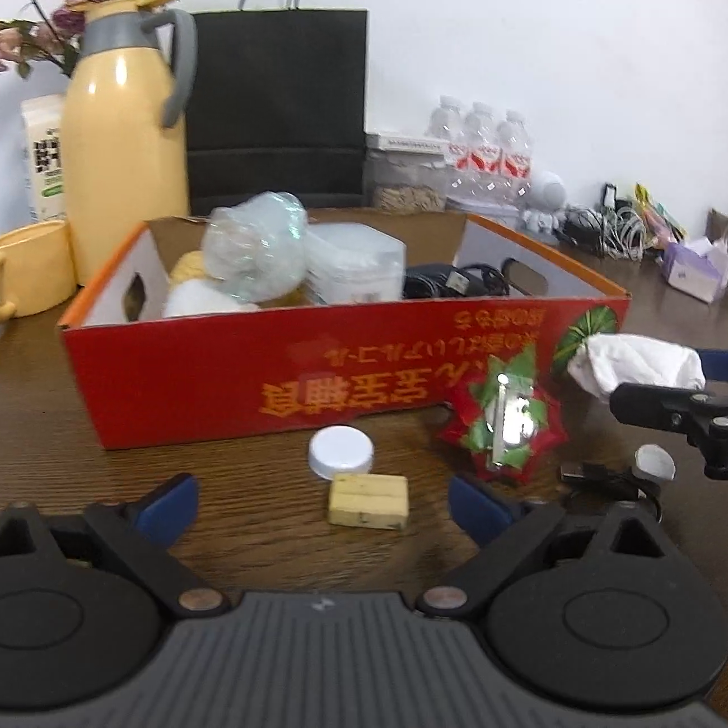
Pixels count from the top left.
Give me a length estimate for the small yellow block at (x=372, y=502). Roughly 1.3 inches at its longest.
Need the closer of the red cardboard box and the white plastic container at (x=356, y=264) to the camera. The red cardboard box is nearer.
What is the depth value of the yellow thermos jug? 12.7 inches or so.
